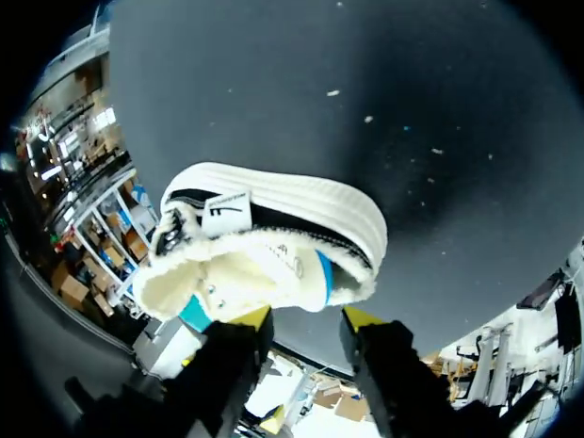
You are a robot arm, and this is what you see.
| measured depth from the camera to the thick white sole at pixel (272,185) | 133 mm. |
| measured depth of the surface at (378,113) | 82 mm. |
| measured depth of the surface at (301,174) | 134 mm. |
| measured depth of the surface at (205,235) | 115 mm. |
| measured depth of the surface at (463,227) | 88 mm. |
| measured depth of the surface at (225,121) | 137 mm. |
